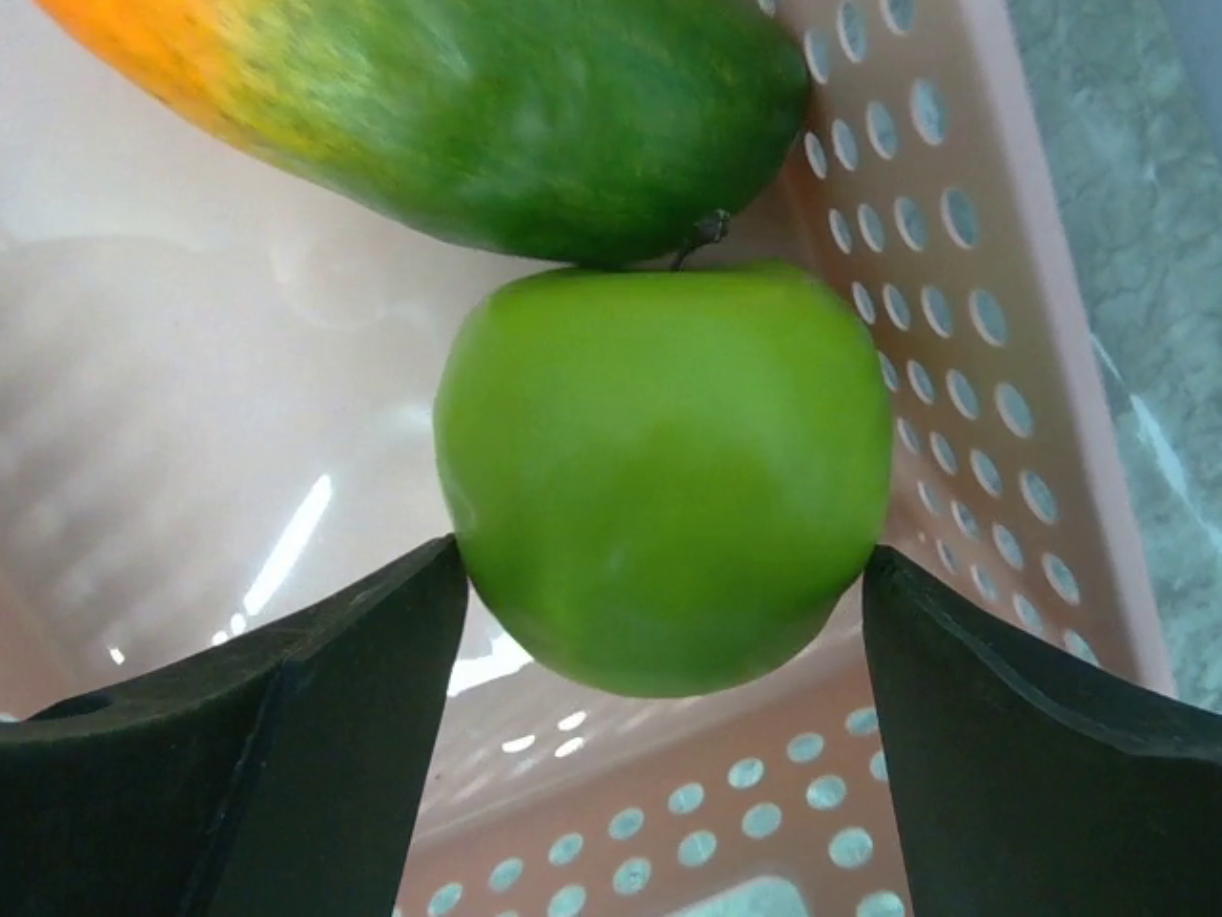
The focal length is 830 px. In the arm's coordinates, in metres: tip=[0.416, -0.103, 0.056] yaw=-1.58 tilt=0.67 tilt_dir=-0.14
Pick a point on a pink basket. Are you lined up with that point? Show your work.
Pink basket: pixel (936, 230)
Where the gripper would land if lowered straight down: (659, 558)
Offset right in the picture ≈ 0.041 m
Offset up in the picture ≈ 0.056 m
Picture right, in the arm's axes = (cos(yaw), sin(yaw)) = (cos(-1.58), sin(-1.58)) = (-0.009, -1.000)
Picture up, in the arm's axes = (-sin(yaw), cos(yaw)) = (1.000, -0.009)
Move = offset right · picture right + offset up · picture up = 0.041 · (-0.009, -1.000) + 0.056 · (1.000, -0.009) = (0.056, -0.042) m
Goal = tip + move = (0.416, -0.103) + (0.056, -0.042) = (0.472, -0.145) m
Distance to move = √(0.056² + (-0.042)²) = 0.070 m
Lined up (within 0.02 m)? 0.070 ≥ 0.02, so no
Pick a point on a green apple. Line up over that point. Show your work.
Green apple: pixel (669, 497)
Where the gripper would land if lowered straight down: (659, 558)
Offset right in the picture ≈ 0.000 m
Offset up in the picture ≈ 0.020 m
Picture right, in the arm's axes = (cos(yaw), sin(yaw)) = (cos(-1.58), sin(-1.58)) = (-0.009, -1.000)
Picture up, in the arm's axes = (-sin(yaw), cos(yaw)) = (1.000, -0.009)
Move = offset right · picture right + offset up · picture up = 0.000 · (-0.009, -1.000) + 0.020 · (1.000, -0.009) = (0.020, 0.000) m
Goal = tip + move = (0.416, -0.103) + (0.020, 0.000) = (0.436, -0.103) m
Distance to move = √(0.020² + 0.000²) = 0.02000 m
Lined up already (within 0.02 m)? 0.02000 ≥ 0.02, so no
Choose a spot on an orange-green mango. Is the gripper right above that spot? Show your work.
Orange-green mango: pixel (516, 94)
Where the gripper would land if lowered straight down: (659, 558)
Offset right in the picture ≈ -0.020 m
Offset up in the picture ≈ 0.074 m
Picture right, in the arm's axes = (cos(yaw), sin(yaw)) = (cos(-1.58), sin(-1.58)) = (-0.009, -1.000)
Picture up, in the arm's axes = (-sin(yaw), cos(yaw)) = (1.000, -0.009)
Move = offset right · picture right + offset up · picture up = -0.020 · (-0.009, -1.000) + 0.074 · (1.000, -0.009) = (0.074, 0.019) m
Goal = tip + move = (0.416, -0.103) + (0.074, 0.019) = (0.490, -0.084) m
Distance to move = √(0.074² + 0.019²) = 0.076 m
Lined up (within 0.02 m)? 0.076 ≥ 0.02, so no
